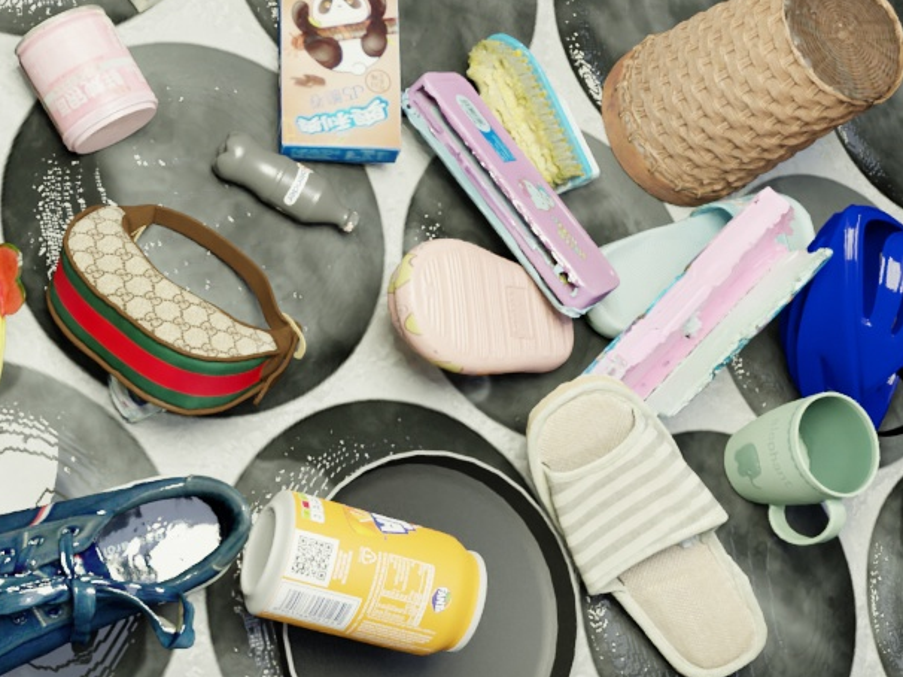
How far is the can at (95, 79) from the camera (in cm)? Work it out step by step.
Edge pixels: (50, 17), (121, 140)
Physical span ~ 9.4 cm
Span in pixels = sqrt((121 - 50)**2 + (140 - 17)**2) = 142 px
Focal length ~ 1370 px
Depth = focal length * physical span / span in pixels = 1370 * 9.4 / 142 = 90.7 cm
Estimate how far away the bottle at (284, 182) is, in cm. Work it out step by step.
Edge pixels: (217, 151), (357, 221)
Physical span ~ 11.1 cm
Span in pixels = sqrt((357 - 217)**2 + (221 - 151)**2) = 157 px
Depth = focal length * physical span / span in pixels = 1370 * 11.1 / 157 = 96.9 cm
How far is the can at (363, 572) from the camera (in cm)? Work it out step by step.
Edge pixels: (244, 547), (483, 606)
Physical span ~ 15.6 cm
Span in pixels = sqrt((483 - 244)**2 + (606 - 547)**2) = 246 px
Depth = focal length * physical span / span in pixels = 1370 * 15.6 / 246 = 86.9 cm
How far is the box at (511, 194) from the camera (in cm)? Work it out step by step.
Edge pixels: (420, 77), (597, 303)
Physical span ~ 21.5 cm
Span in pixels = sqrt((597 - 420)**2 + (303 - 77)**2) = 287 px
Depth = focal length * physical span / span in pixels = 1370 * 21.5 / 287 = 102.6 cm
